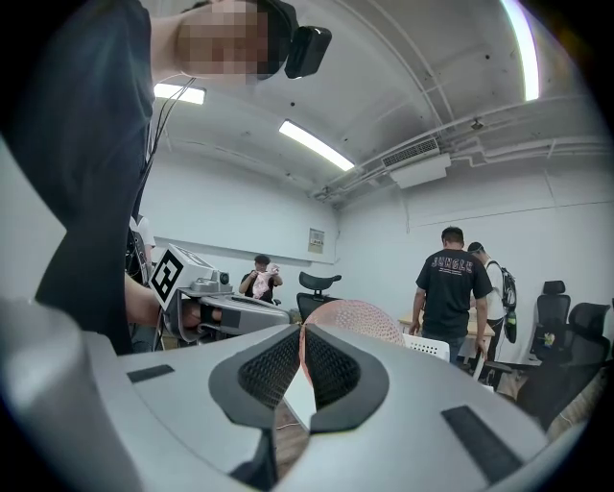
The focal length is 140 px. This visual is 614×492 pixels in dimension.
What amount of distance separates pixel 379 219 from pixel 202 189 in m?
3.545

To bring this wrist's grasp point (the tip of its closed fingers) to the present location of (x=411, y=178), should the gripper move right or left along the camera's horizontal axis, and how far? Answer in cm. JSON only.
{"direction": "right", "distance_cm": 185.1}

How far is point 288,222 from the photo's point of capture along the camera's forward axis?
3.204 meters

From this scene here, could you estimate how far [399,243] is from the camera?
246.8 centimetres

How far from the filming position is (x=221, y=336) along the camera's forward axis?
0.449 ft

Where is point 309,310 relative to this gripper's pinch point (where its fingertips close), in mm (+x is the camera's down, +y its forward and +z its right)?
(474, 1135, 54)

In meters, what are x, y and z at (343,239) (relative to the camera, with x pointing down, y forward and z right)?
(-0.300, 3.629, 1.015)

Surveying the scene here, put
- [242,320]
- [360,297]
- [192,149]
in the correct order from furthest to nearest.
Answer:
1. [360,297]
2. [192,149]
3. [242,320]

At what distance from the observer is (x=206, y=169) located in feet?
7.483

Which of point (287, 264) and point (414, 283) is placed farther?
point (287, 264)

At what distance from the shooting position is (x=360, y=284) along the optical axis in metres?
3.075

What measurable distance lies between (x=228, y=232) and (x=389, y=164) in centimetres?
294.1

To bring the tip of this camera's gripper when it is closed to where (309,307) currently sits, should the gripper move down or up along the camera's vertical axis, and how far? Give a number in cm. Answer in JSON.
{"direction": "down", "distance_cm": 43.5}

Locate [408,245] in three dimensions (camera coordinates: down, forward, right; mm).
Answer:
(-111, 2334, 1905)

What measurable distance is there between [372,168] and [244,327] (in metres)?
3.186

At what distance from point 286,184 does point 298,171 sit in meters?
0.434

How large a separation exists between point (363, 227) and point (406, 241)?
1042 millimetres

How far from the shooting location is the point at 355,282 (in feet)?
10.465

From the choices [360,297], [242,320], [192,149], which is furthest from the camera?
[360,297]

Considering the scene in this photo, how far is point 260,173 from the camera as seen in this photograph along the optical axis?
9.010ft

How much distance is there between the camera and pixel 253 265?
8.829 ft

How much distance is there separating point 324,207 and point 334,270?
5.771ft

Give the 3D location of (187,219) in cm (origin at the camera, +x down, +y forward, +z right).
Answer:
(-54.8, 207.2, -199.2)

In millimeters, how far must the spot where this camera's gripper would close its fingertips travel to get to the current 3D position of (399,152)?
2627

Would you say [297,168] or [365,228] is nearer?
[297,168]

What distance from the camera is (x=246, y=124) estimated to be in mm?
1699

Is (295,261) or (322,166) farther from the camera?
(295,261)
